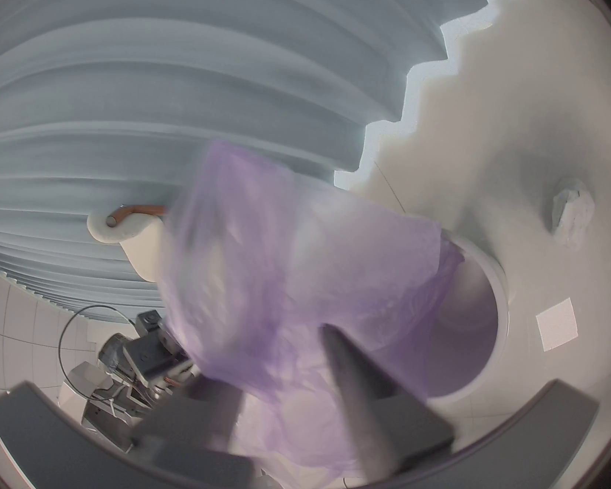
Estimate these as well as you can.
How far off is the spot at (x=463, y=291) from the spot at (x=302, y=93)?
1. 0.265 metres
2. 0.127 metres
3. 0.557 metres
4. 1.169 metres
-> 3
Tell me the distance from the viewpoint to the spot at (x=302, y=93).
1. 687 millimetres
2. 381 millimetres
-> 2
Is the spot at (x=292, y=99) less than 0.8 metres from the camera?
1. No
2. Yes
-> 2
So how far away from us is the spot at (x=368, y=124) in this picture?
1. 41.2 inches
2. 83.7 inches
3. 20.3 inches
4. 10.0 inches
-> 3
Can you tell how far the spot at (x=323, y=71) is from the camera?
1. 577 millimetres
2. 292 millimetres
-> 2
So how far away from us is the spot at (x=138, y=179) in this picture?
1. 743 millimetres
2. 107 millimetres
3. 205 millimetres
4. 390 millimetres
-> 4
